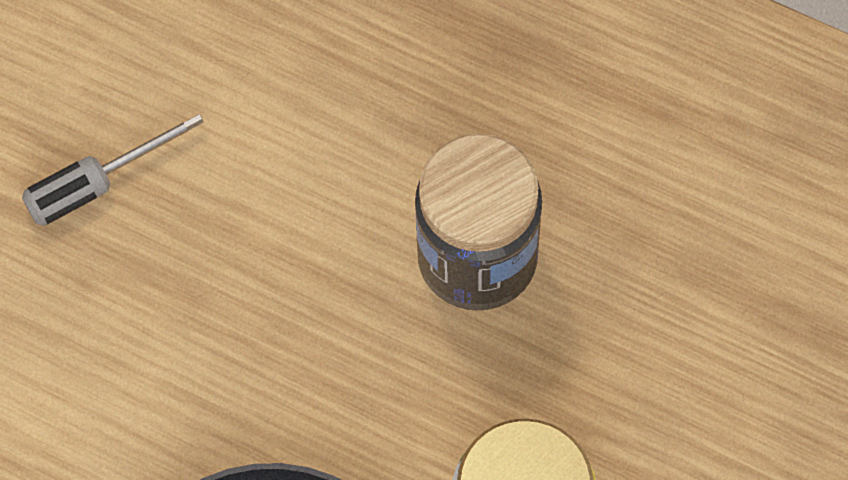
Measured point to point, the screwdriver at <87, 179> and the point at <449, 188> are 21 cm apart.
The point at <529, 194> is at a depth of 122 cm.
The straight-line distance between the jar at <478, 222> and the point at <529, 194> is 3 cm.
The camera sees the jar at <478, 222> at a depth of 121 cm.
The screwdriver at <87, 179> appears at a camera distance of 131 cm.
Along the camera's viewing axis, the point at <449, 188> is 122 cm out.
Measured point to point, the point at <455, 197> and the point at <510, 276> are 7 cm apart.
